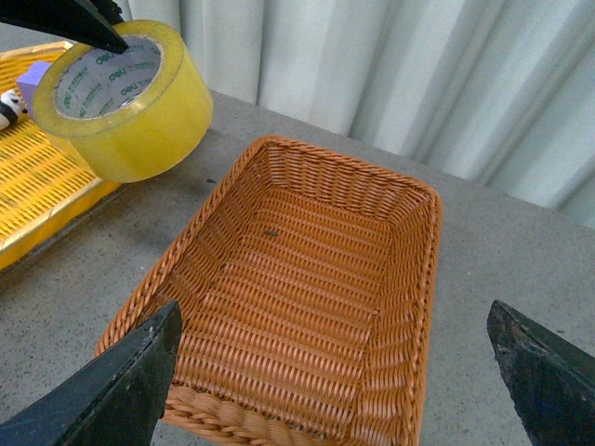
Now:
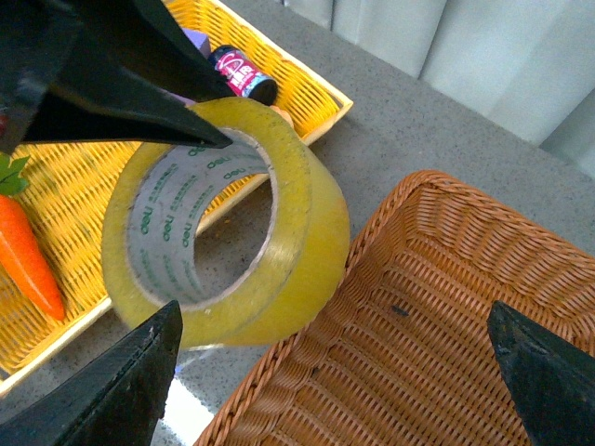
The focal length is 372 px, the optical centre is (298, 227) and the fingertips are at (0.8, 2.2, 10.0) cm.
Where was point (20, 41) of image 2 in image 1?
out of view
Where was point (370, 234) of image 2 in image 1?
[235, 173]
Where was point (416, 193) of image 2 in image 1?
[264, 151]
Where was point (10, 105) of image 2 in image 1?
out of view
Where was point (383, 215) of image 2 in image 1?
[242, 161]
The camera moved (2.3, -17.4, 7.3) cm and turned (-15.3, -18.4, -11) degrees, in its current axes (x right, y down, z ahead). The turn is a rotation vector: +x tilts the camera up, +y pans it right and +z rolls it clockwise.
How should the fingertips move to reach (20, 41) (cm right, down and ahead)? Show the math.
Match in image 1: out of view, so can't triangulate
Depth by eye ~ 9.7 cm
Right of the camera = (x - centre x) * depth / focal length = (20 - 298) * 9.7 / 372 = -7.2 cm
Down from the camera = (y - centre y) * depth / focal length = (41 - 227) * 9.7 / 372 = -4.8 cm
From the fingertips = (right, down, depth) - fingertips = (-7.2, -4.8, 9.7) - (0.8, 2.2, 10.0) = (-8.0, -7.0, -0.3) cm
Would closing now pinch that exact spot? no
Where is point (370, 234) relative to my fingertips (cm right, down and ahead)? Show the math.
Match in image 1: (235, 173)
Lens distortion: small
Without the rotation = (235, 173) rotated by (15.3, 18.4, 11) degrees = (378, 64)
Shift in y = 64 - 234 = -170 px
Pixels from centre = 64 - 227 = -163 px
Depth = (focal length * move down - pixels from centre * move ahead) / shift = (372 * (-17.4) - (-163) * 7.3) / (-170) = (-6472.8 - (-1189.9)) / (-170) = -5282.9 / (-170) = 31.1 cm
Right of the camera = (x - centre x) * depth / focal length = (370 - 298) * 31.1 / 372 = 6.0 cm
Down from the camera = (y - centre y) * depth / focal length = (234 - 227) * 31.1 / 372 = 0.6 cm
From the fingertips = (right, down, depth) - fingertips = (6.0, 0.6, 31.1) - (0.8, 2.2, 10.0) = (5.2, -1.6, 21.1) cm
Would closing now pinch that exact spot? no
